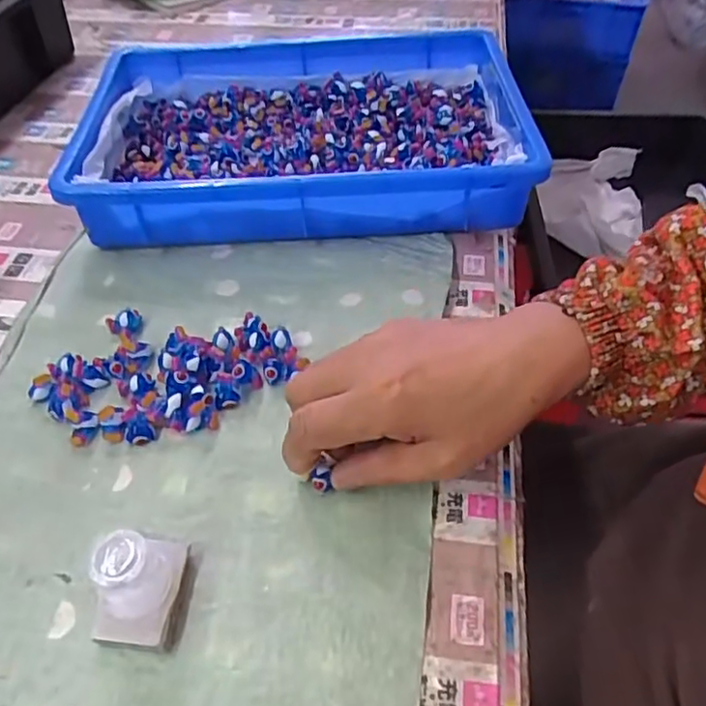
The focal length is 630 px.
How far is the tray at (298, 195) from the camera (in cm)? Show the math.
Endpoints: (50, 176), (549, 151)
Real size ~ 42.9 cm
Size in pixels = sqrt((549 - 50)**2 + (176 - 151)**2) = 500 px
Distance = focal length * real size / size in pixels = 630 * 42.9 / 500 = 54.1 cm
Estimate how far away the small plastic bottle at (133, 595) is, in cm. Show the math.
Endpoints: (134, 530), (134, 645)
Real size ~ 5.5 cm
Size in pixels = 645 - 530 = 115 px
Distance = focal length * real size / size in pixels = 630 * 5.5 / 115 = 30.1 cm
